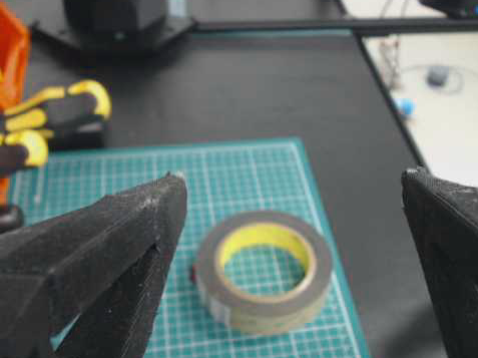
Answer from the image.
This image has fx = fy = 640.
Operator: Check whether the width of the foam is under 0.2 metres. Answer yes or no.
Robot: yes
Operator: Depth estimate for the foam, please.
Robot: 0.512 metres
